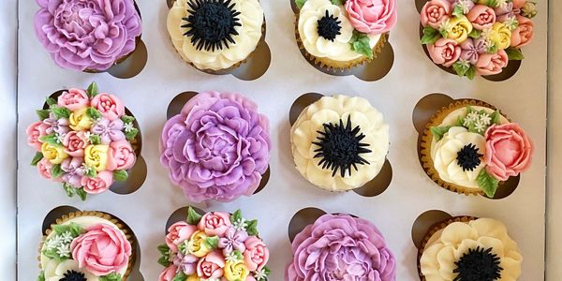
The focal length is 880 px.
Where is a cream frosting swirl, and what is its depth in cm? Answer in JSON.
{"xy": [333, 116], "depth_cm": 56.5}
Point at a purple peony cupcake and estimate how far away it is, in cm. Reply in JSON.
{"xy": [216, 147], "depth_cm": 54.9}
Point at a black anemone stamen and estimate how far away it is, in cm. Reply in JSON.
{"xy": [340, 147], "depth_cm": 55.3}
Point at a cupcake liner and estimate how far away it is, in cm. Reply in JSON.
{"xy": [429, 140], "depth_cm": 58.6}
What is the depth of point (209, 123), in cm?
55.3
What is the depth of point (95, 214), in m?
0.591
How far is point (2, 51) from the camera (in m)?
0.588
